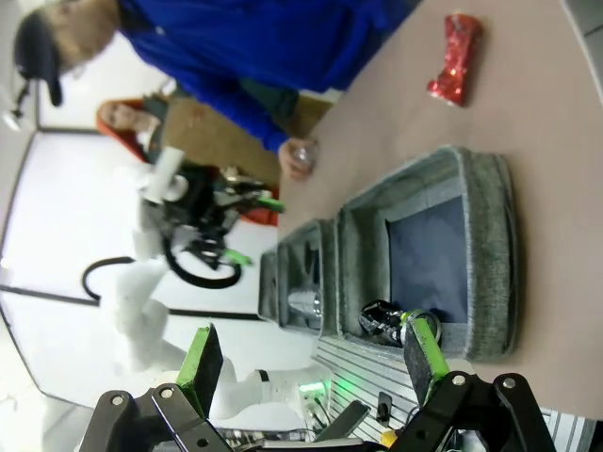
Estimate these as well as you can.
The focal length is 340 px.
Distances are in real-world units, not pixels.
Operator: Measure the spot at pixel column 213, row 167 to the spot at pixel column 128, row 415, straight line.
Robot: Close to 143.9 cm.
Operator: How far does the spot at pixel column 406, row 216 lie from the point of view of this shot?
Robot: About 50.0 cm from the camera.
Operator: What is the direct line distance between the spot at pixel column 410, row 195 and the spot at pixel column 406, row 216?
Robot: Close to 3.5 cm.
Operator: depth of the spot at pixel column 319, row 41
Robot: The spot at pixel column 319, row 41 sits about 66.6 cm away.
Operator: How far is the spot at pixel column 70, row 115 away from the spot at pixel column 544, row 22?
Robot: It's about 201.5 cm.
